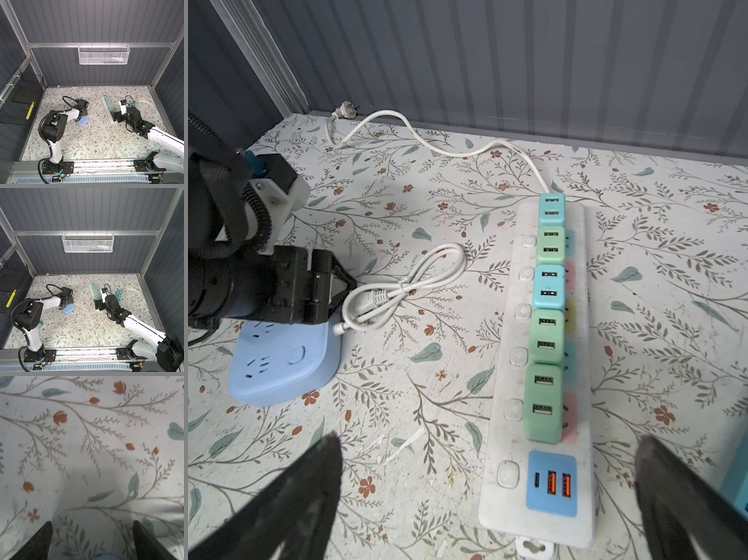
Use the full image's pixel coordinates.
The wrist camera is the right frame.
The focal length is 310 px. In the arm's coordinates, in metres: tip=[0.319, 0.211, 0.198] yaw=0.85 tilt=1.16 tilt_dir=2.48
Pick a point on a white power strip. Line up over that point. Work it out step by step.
White power strip: at (513, 378)
Going straight down, the gripper lands at: (515, 505)
Error right in the image ≈ 0.003 m
Error up in the image ≈ 0.081 m
Image right, in the arm's axes = (cos(yaw), sin(yaw)) = (cos(0.85), sin(0.85)) = (0.660, 0.751)
Image up, in the arm's axes = (-sin(yaw), cos(yaw)) = (-0.751, 0.660)
Move = error right * image right + error up * image up = 0.003 * (0.660, 0.751) + 0.081 * (-0.751, 0.660) = (-0.059, 0.056) m
Goal = tip + move = (0.319, 0.211) + (-0.059, 0.056) = (0.260, 0.267) m
Length of the move = sqrt((-0.059)^2 + 0.056^2) = 0.081 m
Lined up already (within 0.02 m)? 0.081 >= 0.02, so no
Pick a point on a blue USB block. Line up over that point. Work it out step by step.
Blue USB block: at (552, 483)
Going straight down, the gripper lands at: (515, 505)
Error right in the image ≈ 0.027 m
Error up in the image ≈ 0.012 m
Image right, in the arm's axes = (cos(yaw), sin(yaw)) = (cos(0.85), sin(0.85)) = (0.660, 0.751)
Image up, in the arm's axes = (-sin(yaw), cos(yaw)) = (-0.751, 0.660)
Move = error right * image right + error up * image up = 0.027 * (0.660, 0.751) + 0.012 * (-0.751, 0.660) = (0.009, 0.028) m
Goal = tip + move = (0.319, 0.211) + (0.009, 0.028) = (0.328, 0.239) m
Length of the move = sqrt(0.009^2 + 0.028^2) = 0.029 m
Lined up already (within 0.02 m)? 0.029 >= 0.02, so no
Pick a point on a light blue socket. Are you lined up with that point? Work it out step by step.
Light blue socket: at (285, 369)
Going straight down, the gripper lands at: (515, 505)
Error right in the image ≈ -0.213 m
Error up in the image ≈ 0.103 m
Image right, in the arm's axes = (cos(yaw), sin(yaw)) = (cos(0.85), sin(0.85)) = (0.660, 0.751)
Image up, in the arm's axes = (-sin(yaw), cos(yaw)) = (-0.751, 0.660)
Move = error right * image right + error up * image up = -0.213 * (0.660, 0.751) + 0.103 * (-0.751, 0.660) = (-0.218, -0.092) m
Goal = tip + move = (0.319, 0.211) + (-0.218, -0.092) = (0.101, 0.119) m
Length of the move = sqrt((-0.218)^2 + (-0.092)^2) = 0.237 m
Lined up (within 0.02 m)? 0.237 >= 0.02, so no
